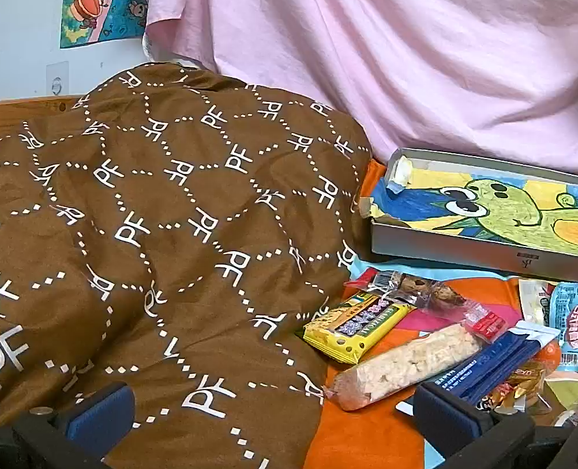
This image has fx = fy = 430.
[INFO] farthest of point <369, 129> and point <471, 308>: point <369, 129>
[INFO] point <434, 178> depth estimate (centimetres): 60.4
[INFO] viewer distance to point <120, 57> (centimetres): 75.8
